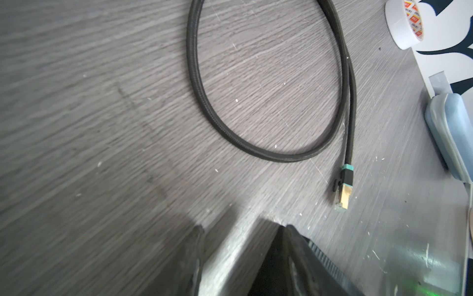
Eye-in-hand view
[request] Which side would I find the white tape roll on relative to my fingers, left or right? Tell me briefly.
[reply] Hmm, right.
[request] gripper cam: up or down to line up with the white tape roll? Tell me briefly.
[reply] Move the hand up.
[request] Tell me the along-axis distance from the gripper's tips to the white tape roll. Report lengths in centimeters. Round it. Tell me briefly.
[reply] The white tape roll: 27 cm.
